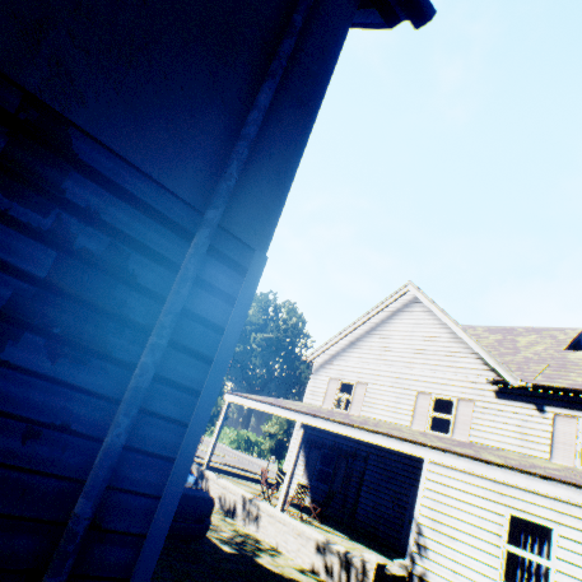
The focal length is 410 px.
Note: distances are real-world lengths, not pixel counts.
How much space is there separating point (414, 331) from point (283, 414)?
25.4ft

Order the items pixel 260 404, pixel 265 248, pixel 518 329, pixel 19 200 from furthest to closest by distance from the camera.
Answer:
pixel 518 329 → pixel 260 404 → pixel 265 248 → pixel 19 200

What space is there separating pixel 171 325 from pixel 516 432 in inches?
629

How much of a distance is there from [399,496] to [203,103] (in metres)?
17.5

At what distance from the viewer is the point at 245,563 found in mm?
9270

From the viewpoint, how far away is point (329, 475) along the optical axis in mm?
19633

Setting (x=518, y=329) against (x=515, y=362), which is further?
(x=518, y=329)

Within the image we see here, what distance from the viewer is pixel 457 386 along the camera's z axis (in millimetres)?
17255

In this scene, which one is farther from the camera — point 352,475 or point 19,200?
point 352,475

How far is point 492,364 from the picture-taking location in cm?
1634

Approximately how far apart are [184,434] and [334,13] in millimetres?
4088

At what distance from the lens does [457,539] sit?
10328 millimetres

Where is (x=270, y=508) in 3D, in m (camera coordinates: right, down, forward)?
(-0.68, 6.60, 12.47)

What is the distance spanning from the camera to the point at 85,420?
229 centimetres

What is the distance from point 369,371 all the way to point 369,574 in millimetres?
11241

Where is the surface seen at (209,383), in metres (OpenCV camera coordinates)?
(-0.59, 0.66, 2.85)

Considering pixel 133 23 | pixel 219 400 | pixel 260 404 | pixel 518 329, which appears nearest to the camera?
pixel 133 23

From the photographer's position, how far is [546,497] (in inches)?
378

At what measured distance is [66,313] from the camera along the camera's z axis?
224 centimetres

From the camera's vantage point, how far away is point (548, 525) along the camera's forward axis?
936cm

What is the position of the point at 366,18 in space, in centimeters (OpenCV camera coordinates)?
(89, -333, 501)

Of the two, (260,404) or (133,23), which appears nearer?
(133,23)

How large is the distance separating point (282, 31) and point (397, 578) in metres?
11.9
